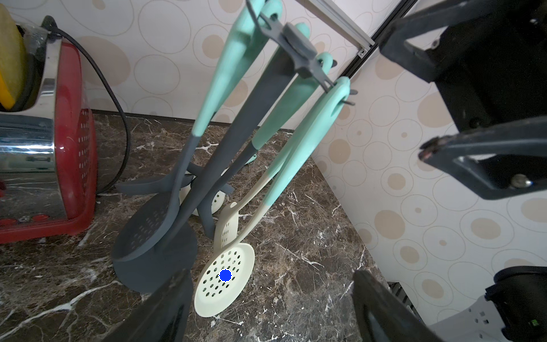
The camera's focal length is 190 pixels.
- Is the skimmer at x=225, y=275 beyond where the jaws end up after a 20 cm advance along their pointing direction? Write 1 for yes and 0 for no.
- 0
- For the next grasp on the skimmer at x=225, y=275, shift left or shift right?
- Left.
